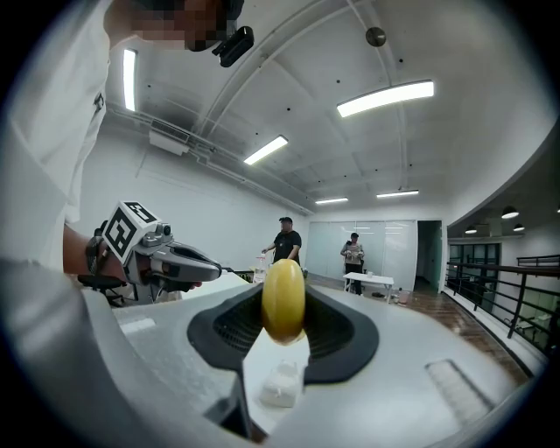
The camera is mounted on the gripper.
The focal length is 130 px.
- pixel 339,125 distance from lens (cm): 222
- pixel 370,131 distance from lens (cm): 215
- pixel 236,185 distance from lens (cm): 376
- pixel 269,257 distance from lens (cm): 451
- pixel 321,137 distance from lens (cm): 266
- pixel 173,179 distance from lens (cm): 255
